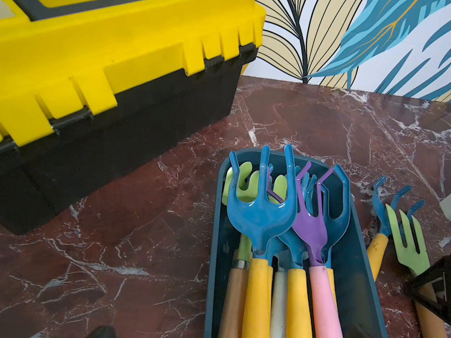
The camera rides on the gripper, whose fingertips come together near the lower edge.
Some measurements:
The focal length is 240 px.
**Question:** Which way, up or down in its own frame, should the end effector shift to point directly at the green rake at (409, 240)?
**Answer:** The gripper should go down.

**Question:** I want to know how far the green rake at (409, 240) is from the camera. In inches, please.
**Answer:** Roughly 13.4 inches.

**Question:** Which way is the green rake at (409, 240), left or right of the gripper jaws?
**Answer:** The green rake at (409, 240)? right.

